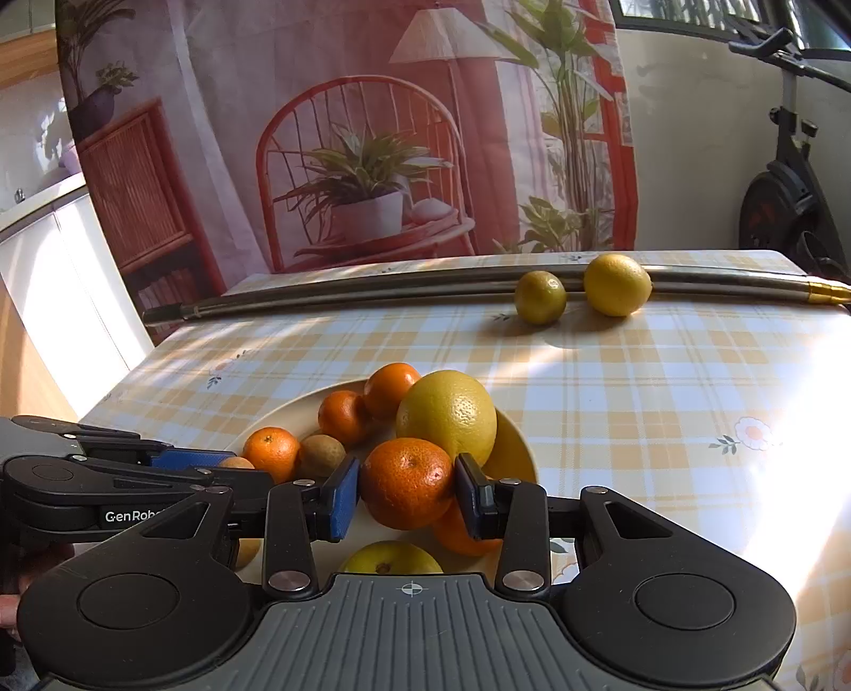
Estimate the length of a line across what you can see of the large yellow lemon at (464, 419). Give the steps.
Physical size ≈ 5.0 cm
Edges: (406, 394), (496, 433)
Apparent size = √((496 − 406)² + (433 − 394)²) = 98 px
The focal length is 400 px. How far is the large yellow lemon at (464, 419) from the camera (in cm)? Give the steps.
Distance from the camera = focal length × physical size ÷ apparent size = 400 × 5.0 ÷ 98 = 20.4 cm
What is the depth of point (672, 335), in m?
0.280
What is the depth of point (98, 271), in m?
0.982
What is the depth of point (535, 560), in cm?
6.3
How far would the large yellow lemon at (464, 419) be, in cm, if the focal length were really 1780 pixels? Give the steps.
Distance from the camera = focal length × physical size ÷ apparent size = 1780 × 5.0 ÷ 98 = 90.8 cm
